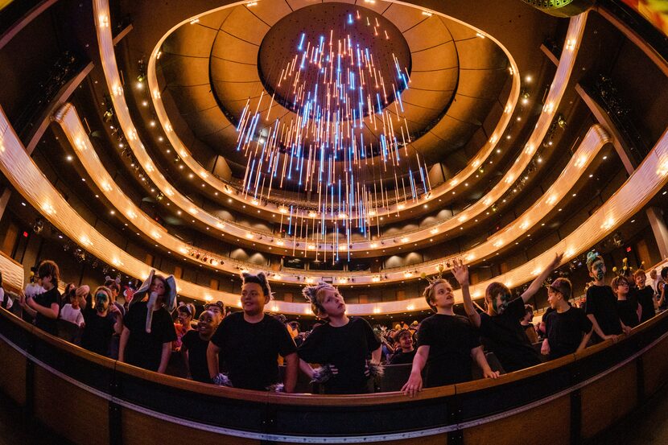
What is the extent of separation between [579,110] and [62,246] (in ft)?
68.4

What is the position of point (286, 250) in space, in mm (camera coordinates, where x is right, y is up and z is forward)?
(-3422, -2013, 24594)

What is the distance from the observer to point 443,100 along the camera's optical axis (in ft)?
67.6

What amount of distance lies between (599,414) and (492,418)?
1.22 meters

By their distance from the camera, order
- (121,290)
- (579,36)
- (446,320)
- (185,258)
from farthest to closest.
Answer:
1. (185,258)
2. (121,290)
3. (579,36)
4. (446,320)

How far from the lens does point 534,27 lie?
1266 cm

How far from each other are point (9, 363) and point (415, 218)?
2456 centimetres

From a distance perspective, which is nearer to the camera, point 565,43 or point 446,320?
point 446,320

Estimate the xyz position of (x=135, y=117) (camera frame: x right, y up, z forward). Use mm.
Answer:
(-9582, 5092, 16625)

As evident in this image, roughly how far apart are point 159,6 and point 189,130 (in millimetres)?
10874

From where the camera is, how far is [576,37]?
10.7 meters

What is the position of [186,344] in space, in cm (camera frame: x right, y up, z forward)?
(-152, -125, 355)

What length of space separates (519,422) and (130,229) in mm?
18099

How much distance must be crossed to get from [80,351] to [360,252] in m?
22.7

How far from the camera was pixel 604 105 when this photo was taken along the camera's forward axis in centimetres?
1130

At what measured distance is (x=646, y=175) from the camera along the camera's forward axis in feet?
31.5

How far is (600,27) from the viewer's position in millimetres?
10164

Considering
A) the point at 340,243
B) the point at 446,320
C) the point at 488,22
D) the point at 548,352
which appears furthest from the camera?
the point at 340,243

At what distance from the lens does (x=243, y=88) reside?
19719 mm

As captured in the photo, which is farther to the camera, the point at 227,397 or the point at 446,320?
the point at 446,320

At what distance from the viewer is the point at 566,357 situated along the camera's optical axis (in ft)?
9.14

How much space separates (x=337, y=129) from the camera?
2298 cm

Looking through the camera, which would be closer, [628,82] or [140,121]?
[628,82]
